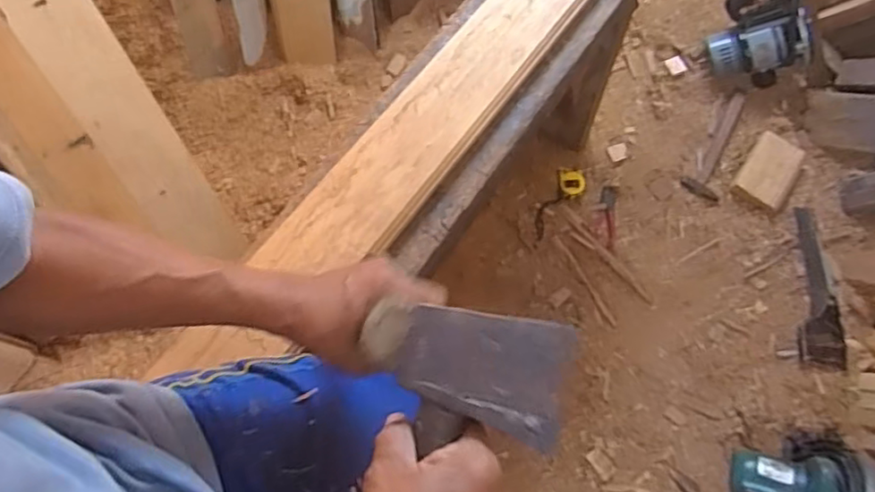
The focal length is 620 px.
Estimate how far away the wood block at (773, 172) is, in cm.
137.0
